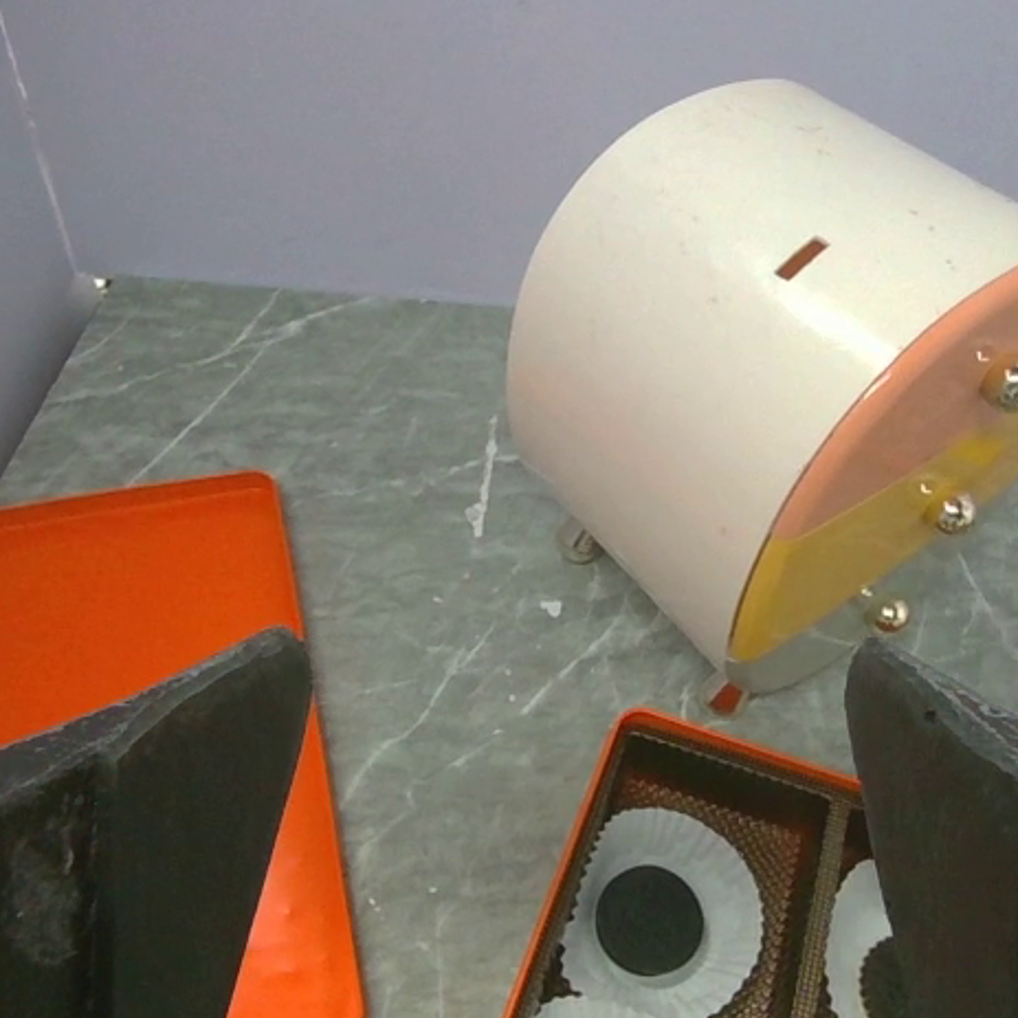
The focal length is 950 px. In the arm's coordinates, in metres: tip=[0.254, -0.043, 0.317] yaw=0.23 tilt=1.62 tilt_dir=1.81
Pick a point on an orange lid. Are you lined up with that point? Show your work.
Orange lid: at (56, 603)
Where the gripper would land if it went straight down: below the picture
Offset right in the picture ≈ -0.251 m
Offset up in the picture ≈ 0.215 m
Picture right, in the arm's axes = (cos(yaw), sin(yaw)) = (cos(0.23), sin(0.23)) = (0.974, 0.228)
Picture up, in the arm's axes = (-sin(yaw), cos(yaw)) = (-0.228, 0.974)
Move = offset right · picture right + offset up · picture up = -0.251 · (0.974, 0.228) + 0.215 · (-0.228, 0.974) = (-0.293, 0.152) m
Target = tip + move = (0.254, -0.043) + (-0.293, 0.152) = (-0.039, 0.109) m
Length of the move = √((-0.293)² + 0.152²) = 0.330 m
Lined up (within 0.02 m)? 0.330 ≥ 0.02, so no
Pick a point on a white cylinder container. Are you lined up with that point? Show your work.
White cylinder container: at (805, 319)
Where the gripper would land if it went straight down: below the picture
Offset right in the picture ≈ 0.083 m
Offset up in the picture ≈ 0.199 m
Picture right, in the arm's axes = (cos(yaw), sin(yaw)) = (cos(0.23), sin(0.23)) = (0.974, 0.228)
Picture up, in the arm's axes = (-sin(yaw), cos(yaw)) = (-0.228, 0.974)
Move = offset right · picture right + offset up · picture up = 0.083 · (0.974, 0.228) + 0.199 · (-0.228, 0.974) = (0.035, 0.213) m
Target = tip + move = (0.254, -0.043) + (0.035, 0.213) = (0.289, 0.170) m
Length of the move = √(0.035² + 0.213²) = 0.216 m
Lined up (within 0.02 m)? 0.216 ≥ 0.02, so no
